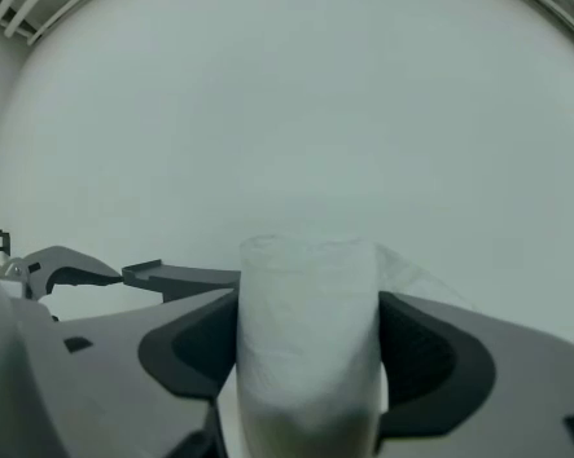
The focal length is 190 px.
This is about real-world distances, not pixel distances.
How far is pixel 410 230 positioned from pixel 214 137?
357mm

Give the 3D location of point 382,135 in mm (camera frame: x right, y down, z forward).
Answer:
(158, -152, 273)

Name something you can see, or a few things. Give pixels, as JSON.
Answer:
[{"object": "new roll", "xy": [310, 357]}]

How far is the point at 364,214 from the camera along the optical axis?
0.28m

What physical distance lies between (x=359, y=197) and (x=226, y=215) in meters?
0.21

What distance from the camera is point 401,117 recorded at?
0.880ft

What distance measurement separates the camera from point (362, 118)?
275 millimetres

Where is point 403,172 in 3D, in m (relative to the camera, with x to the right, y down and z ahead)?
(0.188, -0.087, 0.271)

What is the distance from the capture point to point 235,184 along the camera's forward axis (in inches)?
11.76

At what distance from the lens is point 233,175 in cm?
29.8

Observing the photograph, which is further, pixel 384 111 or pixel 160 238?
pixel 160 238

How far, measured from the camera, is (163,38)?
31.8 centimetres

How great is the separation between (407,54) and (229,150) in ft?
1.36

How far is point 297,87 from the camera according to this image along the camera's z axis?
28.4cm

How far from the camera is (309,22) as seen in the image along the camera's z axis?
278 millimetres

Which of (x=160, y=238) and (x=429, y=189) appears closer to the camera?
(x=429, y=189)

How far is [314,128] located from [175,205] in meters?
0.26
